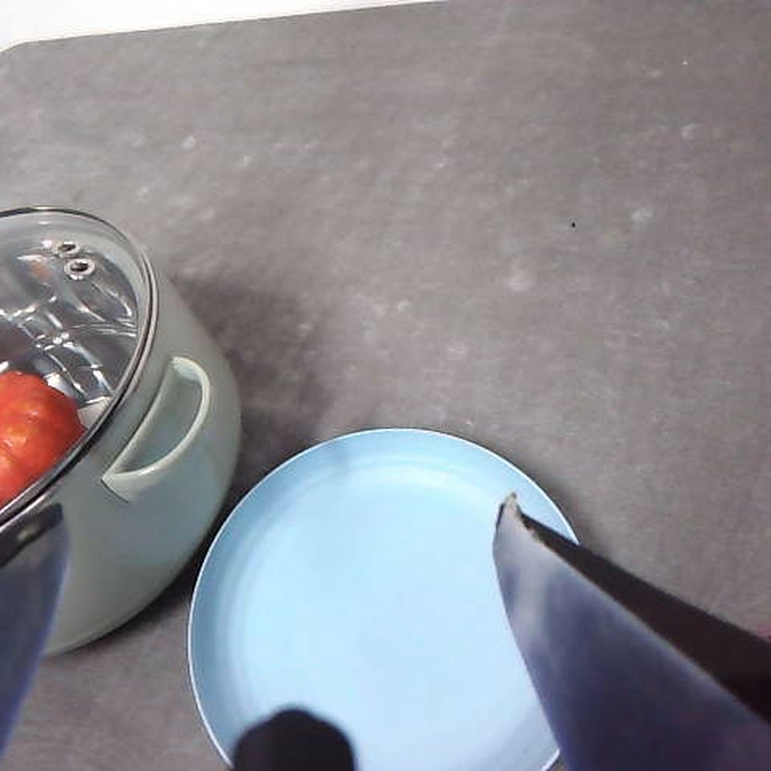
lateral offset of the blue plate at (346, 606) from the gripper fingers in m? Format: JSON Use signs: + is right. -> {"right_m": 0.034}
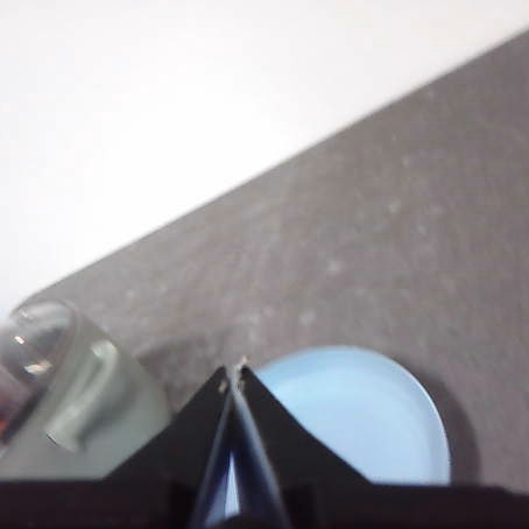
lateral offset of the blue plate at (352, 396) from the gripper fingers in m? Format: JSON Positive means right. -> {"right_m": 0.083}
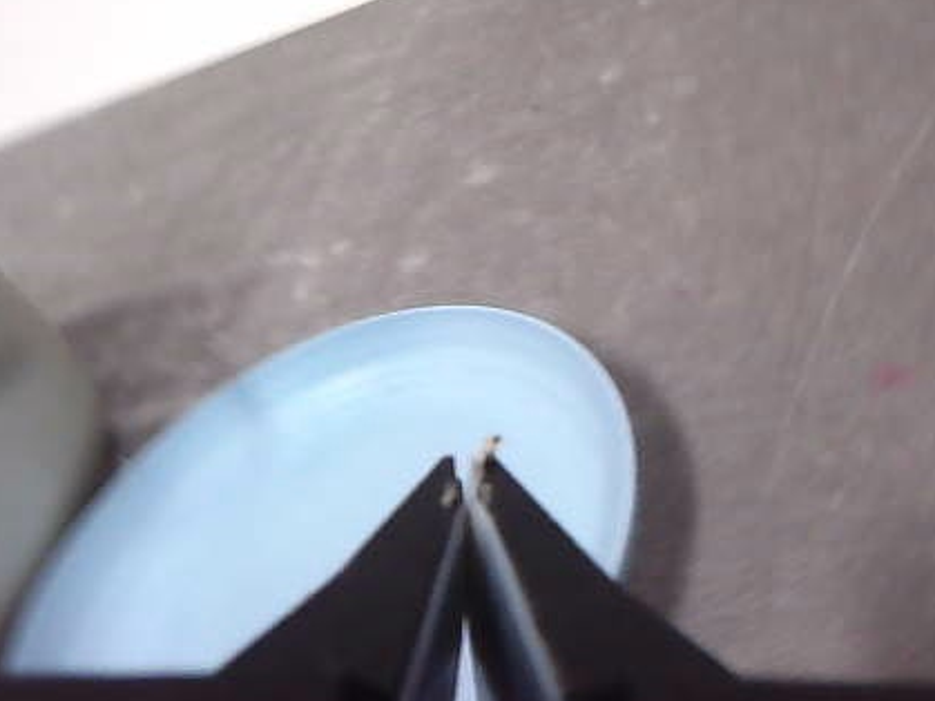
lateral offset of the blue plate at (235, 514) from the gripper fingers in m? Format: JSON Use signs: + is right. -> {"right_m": -0.081}
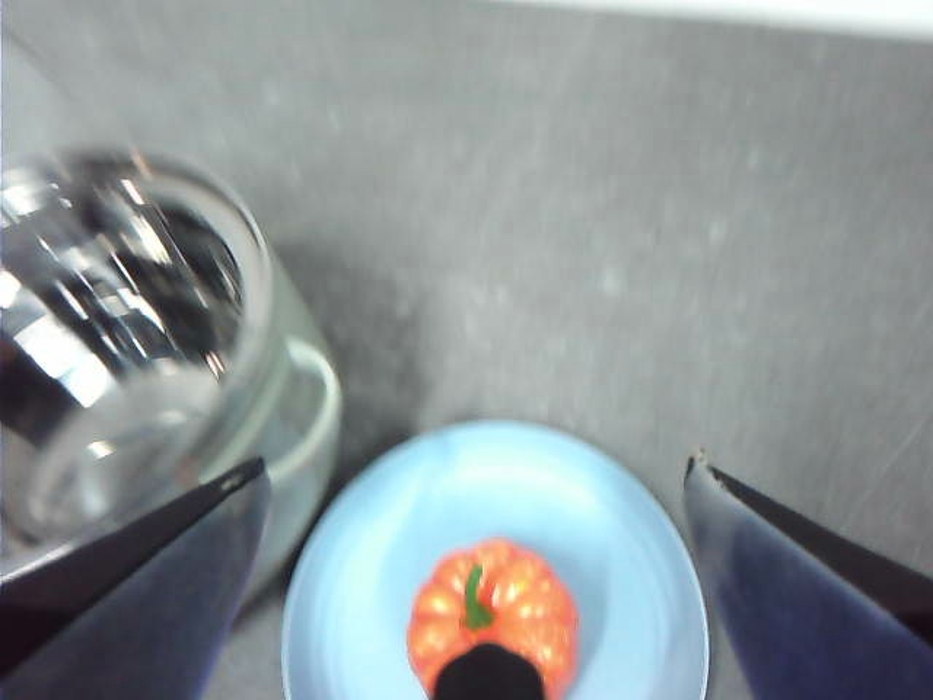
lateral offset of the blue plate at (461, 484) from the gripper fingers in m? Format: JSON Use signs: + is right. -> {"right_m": -0.009}
